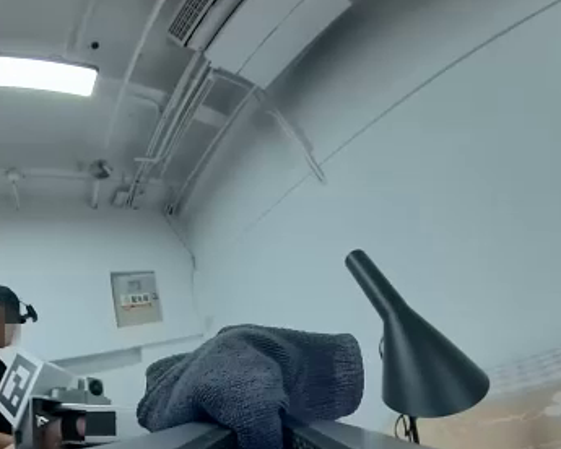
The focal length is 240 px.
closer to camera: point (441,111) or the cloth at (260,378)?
the cloth at (260,378)

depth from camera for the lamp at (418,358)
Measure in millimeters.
256 mm

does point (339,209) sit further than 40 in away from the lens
yep

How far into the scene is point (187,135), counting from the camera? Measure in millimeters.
2370 mm

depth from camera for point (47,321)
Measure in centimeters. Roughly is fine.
146 cm

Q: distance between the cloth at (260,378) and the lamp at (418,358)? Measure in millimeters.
273 mm

